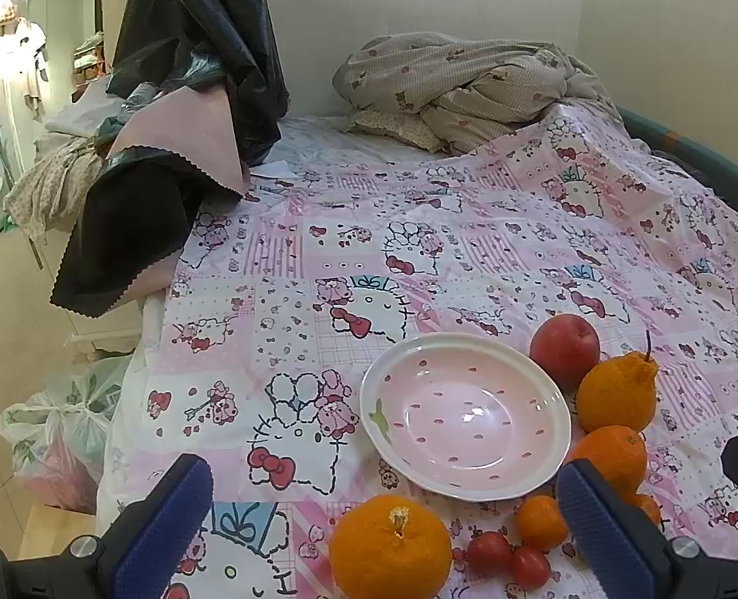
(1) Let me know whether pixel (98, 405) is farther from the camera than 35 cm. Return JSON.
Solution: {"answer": true}
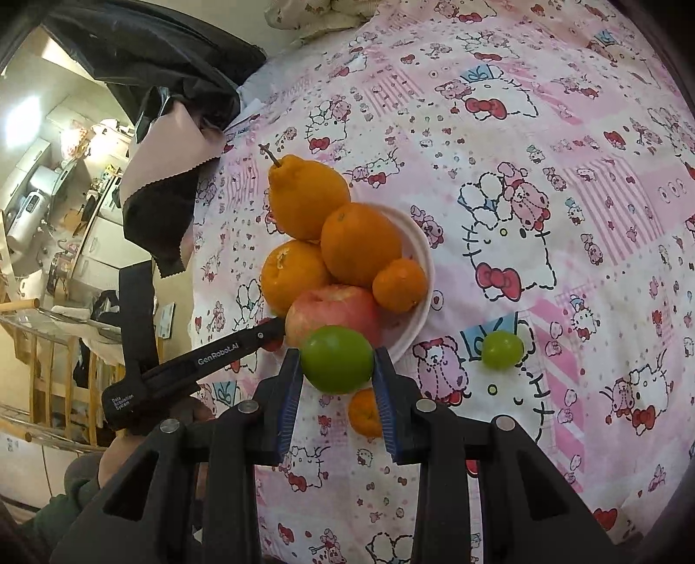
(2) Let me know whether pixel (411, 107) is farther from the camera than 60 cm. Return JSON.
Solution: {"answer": false}
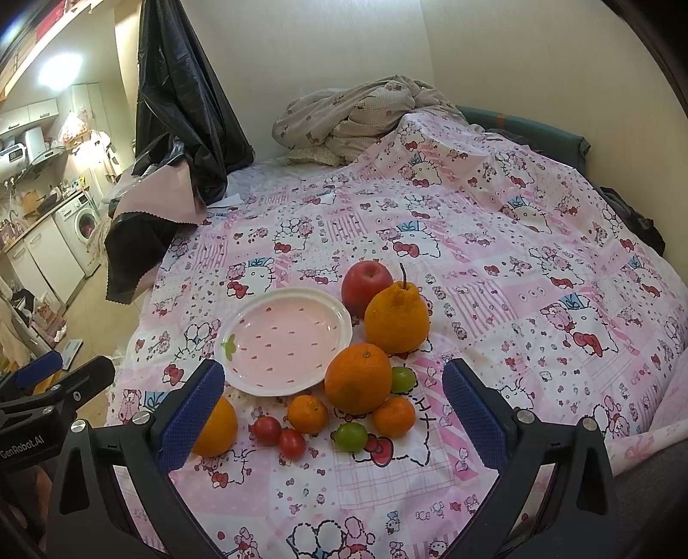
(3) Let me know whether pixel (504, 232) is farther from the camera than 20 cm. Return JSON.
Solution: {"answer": true}
